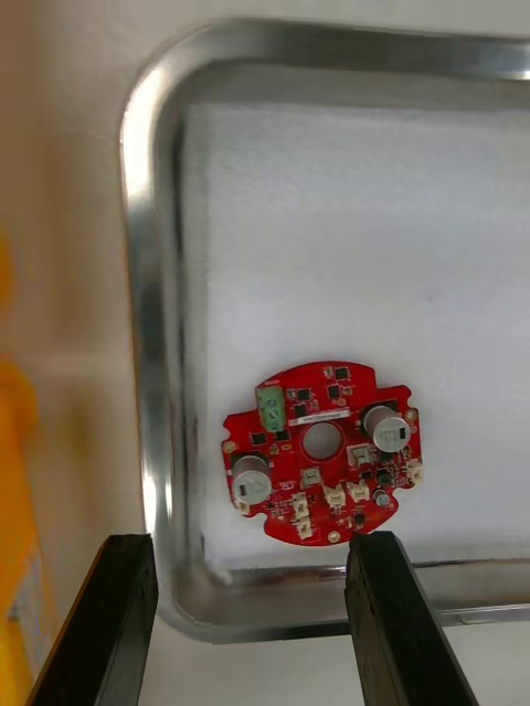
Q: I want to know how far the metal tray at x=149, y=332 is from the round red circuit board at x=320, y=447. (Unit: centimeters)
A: 9.5 centimeters
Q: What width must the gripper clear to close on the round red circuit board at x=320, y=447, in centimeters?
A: 9.1 centimeters
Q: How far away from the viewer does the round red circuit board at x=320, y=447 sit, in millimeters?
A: 198 millimeters
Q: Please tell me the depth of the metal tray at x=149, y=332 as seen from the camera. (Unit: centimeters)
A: 15.5 centimeters
